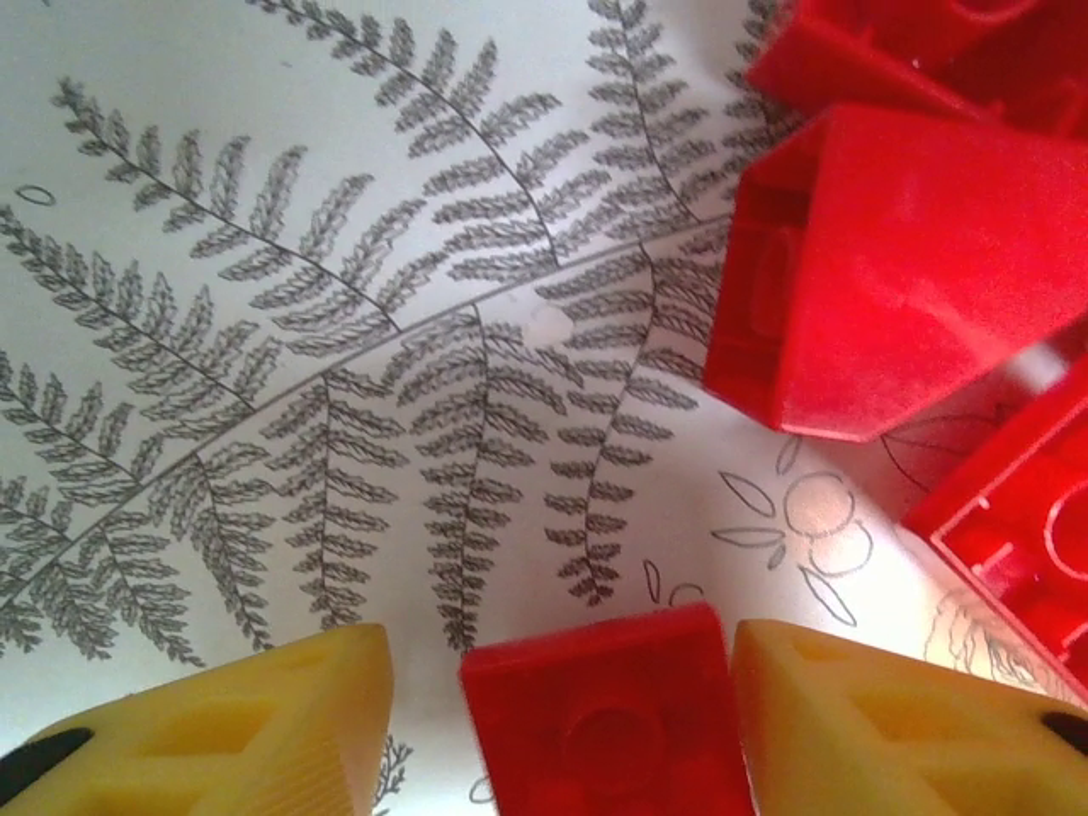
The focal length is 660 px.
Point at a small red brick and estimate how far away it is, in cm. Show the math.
Position in the image: (604, 704)
Opposite edges: (481, 749), (735, 707)
Size in pixels = sqrt((735 - 481)^2 + (749 - 707)^2) = 257 px
Actual size: about 3.4 cm
Distance = focal length * actual size / size in pixels = 660 * 3.4 / 257 = 8.7 cm
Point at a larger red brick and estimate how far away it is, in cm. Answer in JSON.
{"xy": [901, 281], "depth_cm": 6.3}
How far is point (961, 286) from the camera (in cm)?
6.3
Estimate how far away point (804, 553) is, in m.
0.101
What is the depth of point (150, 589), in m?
0.102
